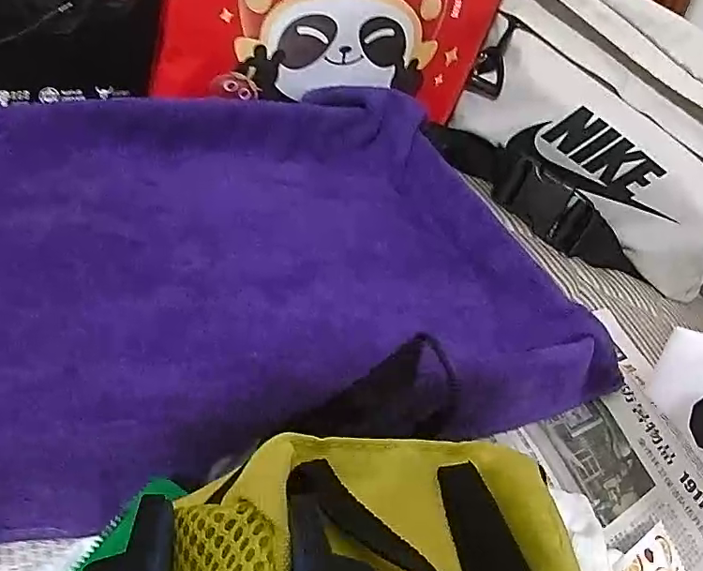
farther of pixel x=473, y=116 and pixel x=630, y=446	Pixel x=473, y=116
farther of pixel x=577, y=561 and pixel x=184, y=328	Pixel x=184, y=328
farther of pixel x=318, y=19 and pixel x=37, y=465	Pixel x=318, y=19
